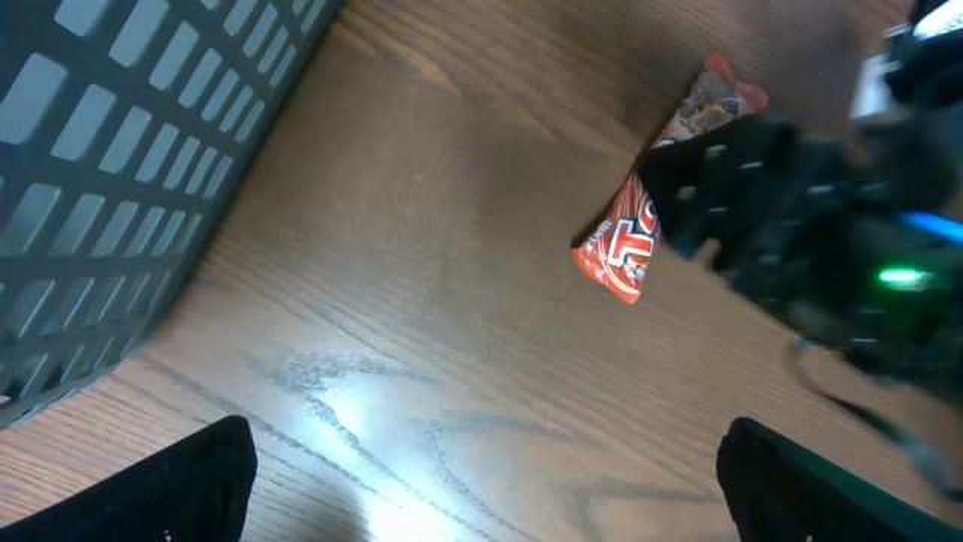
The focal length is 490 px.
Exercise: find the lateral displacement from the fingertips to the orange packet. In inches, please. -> 3.3 inches to the right
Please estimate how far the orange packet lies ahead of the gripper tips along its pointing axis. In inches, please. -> ~8.7 inches
